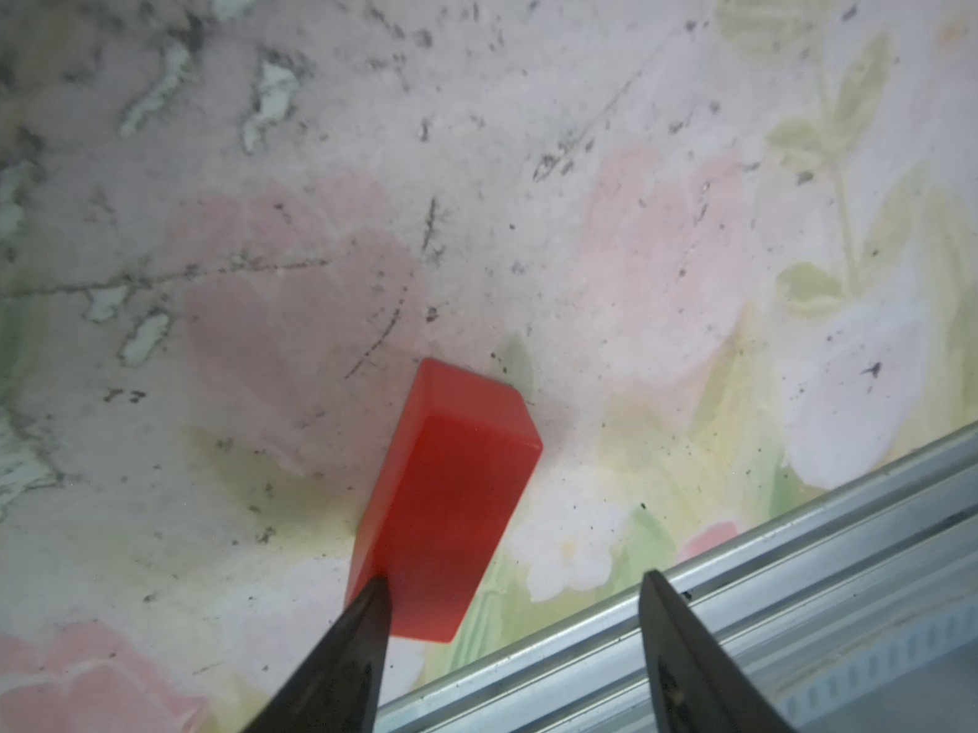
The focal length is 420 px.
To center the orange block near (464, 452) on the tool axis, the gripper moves 1.1 centimeters left and 3.2 centimeters up.
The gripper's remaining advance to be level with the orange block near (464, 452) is 0.8 centimeters.
